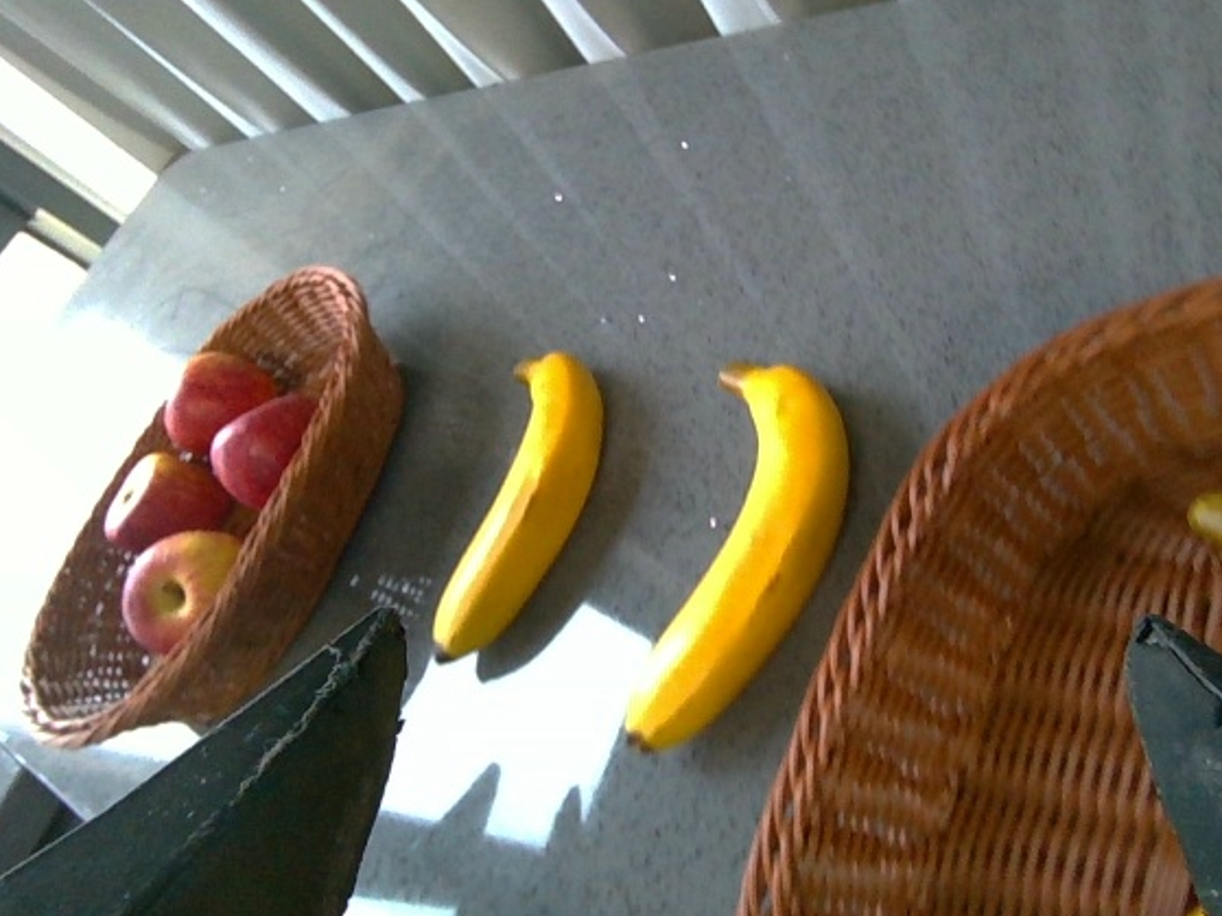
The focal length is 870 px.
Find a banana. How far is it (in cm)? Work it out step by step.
Location: (755, 586)
Edges: (703, 726), (801, 372)
Apparent size = √((801 − 703)² + (726 − 372)²) = 367 px
True size ≈ 16.2 cm
Distance from the camera = focal length × true size ÷ apparent size = 870 × 16.2 ÷ 367 = 38.4 cm
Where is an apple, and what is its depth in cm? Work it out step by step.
Location: (173, 584)
Edges: (129, 632), (217, 532)
Apparent size = √((217 − 129)² + (632 − 532)²) = 133 px
True size ≈ 7.4 cm
Distance from the camera = focal length × true size ÷ apparent size = 870 × 7.4 ÷ 133 = 48.4 cm
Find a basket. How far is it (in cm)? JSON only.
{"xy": [90, 683], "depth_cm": 54.0}
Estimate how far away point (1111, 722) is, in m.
0.288
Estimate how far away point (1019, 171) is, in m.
0.439
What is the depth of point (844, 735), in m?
0.280
